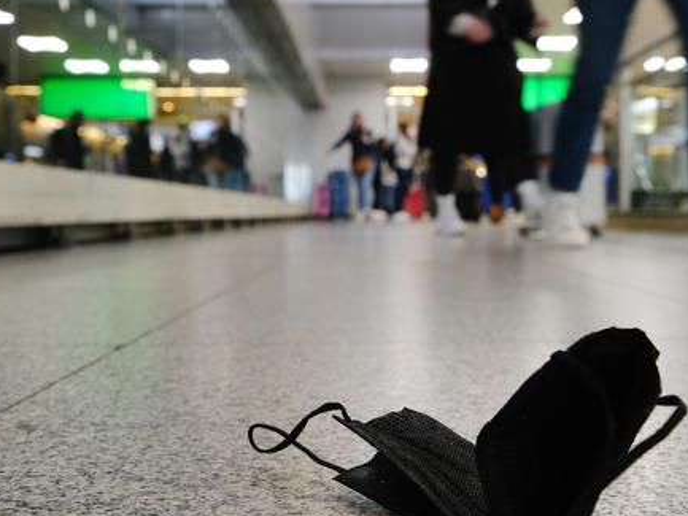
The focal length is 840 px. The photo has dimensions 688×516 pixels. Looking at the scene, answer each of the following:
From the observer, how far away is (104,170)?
602 cm

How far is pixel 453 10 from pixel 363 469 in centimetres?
488

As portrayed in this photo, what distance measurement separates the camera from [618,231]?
870cm

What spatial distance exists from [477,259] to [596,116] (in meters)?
0.95

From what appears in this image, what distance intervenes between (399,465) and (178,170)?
315 inches

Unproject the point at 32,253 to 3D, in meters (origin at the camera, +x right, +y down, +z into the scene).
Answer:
(-1.63, -0.03, 4.42)

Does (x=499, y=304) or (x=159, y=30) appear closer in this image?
(x=499, y=304)

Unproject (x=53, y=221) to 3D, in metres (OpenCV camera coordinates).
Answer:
(-1.63, -0.21, 4.74)

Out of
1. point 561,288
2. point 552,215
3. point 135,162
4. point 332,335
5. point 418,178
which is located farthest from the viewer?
point 418,178

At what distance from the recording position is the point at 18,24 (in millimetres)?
4612

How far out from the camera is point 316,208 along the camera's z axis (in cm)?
2147

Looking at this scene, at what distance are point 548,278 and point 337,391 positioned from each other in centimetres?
184

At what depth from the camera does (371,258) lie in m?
4.05

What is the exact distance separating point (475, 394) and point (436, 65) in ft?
15.8

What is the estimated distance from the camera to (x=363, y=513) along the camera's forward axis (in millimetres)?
620

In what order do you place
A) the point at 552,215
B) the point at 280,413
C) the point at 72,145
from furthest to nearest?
the point at 72,145 → the point at 552,215 → the point at 280,413

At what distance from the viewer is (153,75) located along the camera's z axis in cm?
765

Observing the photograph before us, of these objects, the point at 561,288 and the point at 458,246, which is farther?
the point at 458,246

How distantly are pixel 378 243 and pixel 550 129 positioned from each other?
312 cm

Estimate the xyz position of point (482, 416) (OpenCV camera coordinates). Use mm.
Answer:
(146, 168, 901)

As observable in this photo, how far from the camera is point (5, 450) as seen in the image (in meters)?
0.79

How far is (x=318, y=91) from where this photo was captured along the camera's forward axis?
19.3 m
